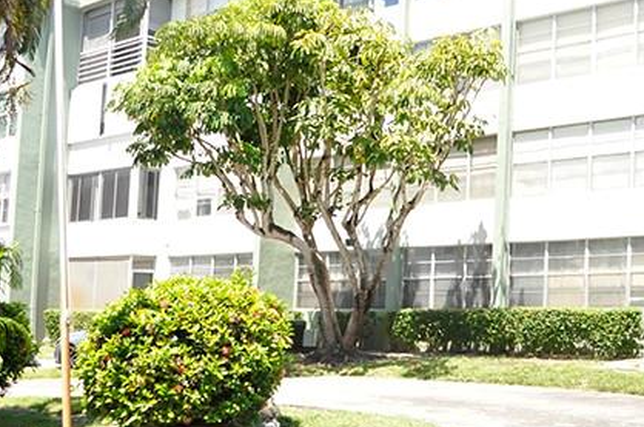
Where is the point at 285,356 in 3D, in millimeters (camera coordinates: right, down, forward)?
(-425, 1681, 13143)

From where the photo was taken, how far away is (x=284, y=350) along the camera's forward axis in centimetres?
1295

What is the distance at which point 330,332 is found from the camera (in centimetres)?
2548

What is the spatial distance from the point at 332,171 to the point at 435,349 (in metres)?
5.27

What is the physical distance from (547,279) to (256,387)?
14.1 m

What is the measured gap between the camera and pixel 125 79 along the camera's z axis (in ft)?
116

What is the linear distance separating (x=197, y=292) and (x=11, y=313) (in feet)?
10.6

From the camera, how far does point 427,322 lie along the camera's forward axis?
2660cm

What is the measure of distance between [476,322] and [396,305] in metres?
3.49

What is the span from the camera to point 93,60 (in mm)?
37166

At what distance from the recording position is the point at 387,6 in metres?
29.8

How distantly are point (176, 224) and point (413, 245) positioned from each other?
29.7 ft

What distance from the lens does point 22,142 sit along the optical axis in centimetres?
3773

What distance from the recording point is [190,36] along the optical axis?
23152 millimetres

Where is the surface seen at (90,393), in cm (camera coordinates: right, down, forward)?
(-255, 198, 1236)

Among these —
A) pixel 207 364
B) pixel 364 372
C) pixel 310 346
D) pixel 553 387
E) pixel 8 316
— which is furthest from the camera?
pixel 310 346

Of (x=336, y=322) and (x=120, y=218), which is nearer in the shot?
(x=336, y=322)

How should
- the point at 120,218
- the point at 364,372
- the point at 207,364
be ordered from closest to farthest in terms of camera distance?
the point at 207,364, the point at 364,372, the point at 120,218

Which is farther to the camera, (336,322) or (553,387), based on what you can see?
(336,322)

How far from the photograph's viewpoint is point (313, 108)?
22.8 metres

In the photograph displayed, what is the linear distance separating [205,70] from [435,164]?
5271mm

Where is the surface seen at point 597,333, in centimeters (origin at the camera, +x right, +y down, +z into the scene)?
(576, 251, 2328)
